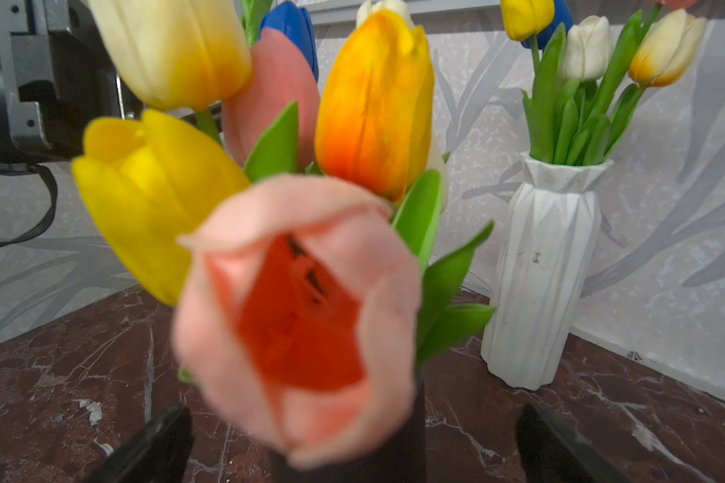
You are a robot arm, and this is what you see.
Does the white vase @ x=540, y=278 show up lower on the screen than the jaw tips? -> no
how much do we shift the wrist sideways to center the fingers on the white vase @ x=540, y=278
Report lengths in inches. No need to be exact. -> right: 7 in
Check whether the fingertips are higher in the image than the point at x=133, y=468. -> yes
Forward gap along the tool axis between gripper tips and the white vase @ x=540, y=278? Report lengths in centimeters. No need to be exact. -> about 20 cm
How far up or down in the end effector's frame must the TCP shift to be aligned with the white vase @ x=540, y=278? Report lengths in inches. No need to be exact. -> down: 4 in
